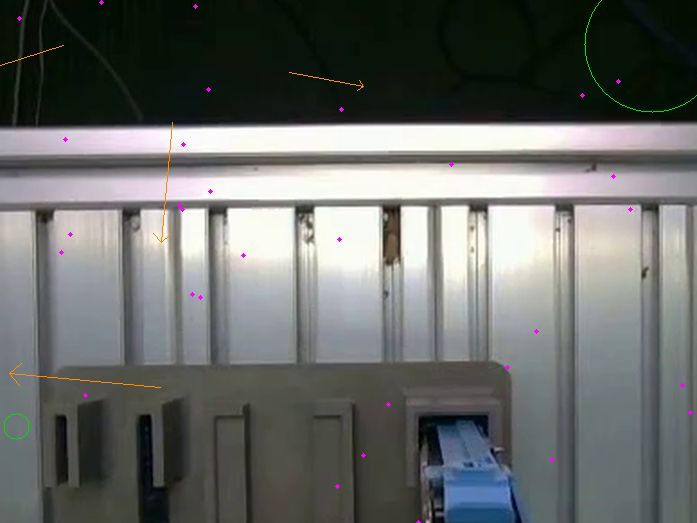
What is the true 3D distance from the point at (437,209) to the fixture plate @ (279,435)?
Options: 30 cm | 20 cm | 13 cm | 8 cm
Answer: 13 cm
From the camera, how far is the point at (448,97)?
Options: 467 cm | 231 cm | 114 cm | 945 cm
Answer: 114 cm
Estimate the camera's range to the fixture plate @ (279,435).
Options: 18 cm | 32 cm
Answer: 32 cm
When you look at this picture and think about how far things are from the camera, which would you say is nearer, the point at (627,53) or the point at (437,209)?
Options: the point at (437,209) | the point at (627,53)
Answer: the point at (437,209)
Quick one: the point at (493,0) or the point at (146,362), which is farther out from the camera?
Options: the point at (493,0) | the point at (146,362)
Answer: the point at (493,0)
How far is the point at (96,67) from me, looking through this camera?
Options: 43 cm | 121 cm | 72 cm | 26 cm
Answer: 121 cm
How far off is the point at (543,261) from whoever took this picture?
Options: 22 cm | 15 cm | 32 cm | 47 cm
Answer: 32 cm
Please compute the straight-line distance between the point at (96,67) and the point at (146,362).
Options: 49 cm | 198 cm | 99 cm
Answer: 99 cm
